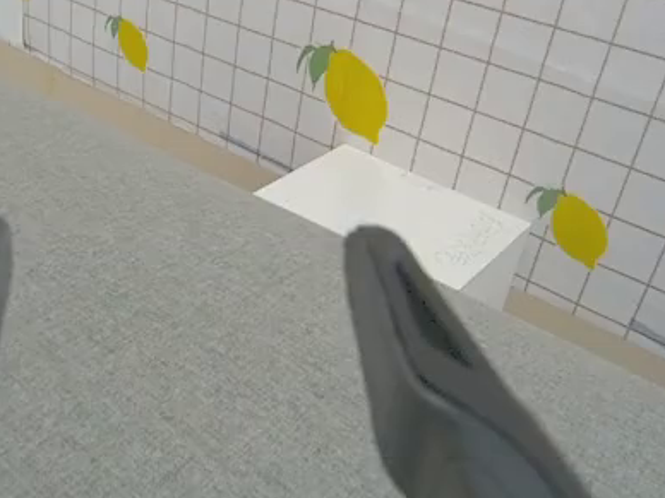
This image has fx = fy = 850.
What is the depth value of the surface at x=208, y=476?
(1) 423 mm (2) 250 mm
2
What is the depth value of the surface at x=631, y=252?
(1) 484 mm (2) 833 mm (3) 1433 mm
2
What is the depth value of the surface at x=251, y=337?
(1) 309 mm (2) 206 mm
1
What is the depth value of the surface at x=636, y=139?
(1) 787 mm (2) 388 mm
1
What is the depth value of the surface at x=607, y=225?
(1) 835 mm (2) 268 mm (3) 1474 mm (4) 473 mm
1
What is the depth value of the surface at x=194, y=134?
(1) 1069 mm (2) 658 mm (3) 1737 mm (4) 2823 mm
1
